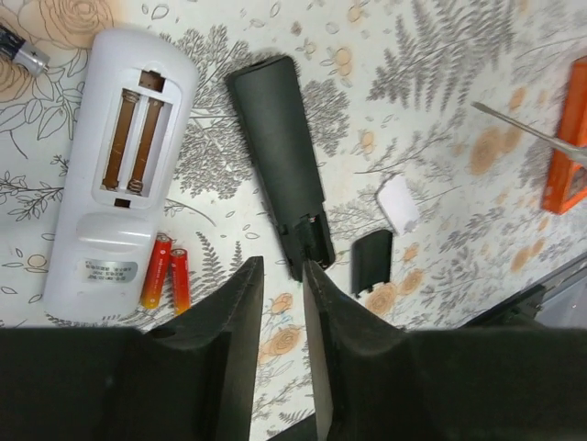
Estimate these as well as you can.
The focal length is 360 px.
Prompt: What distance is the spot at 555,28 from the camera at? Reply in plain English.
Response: It's roughly 319 mm from the lens.

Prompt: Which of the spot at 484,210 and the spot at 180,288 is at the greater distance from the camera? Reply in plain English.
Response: The spot at 484,210.

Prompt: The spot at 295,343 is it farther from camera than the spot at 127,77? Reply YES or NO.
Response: YES

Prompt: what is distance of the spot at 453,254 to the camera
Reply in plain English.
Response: I'd estimate 380 mm.

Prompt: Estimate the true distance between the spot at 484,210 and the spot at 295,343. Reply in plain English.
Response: They're about 243 mm apart.

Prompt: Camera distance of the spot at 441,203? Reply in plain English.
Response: It's roughly 332 mm from the lens.

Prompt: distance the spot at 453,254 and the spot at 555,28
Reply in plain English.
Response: ~225 mm

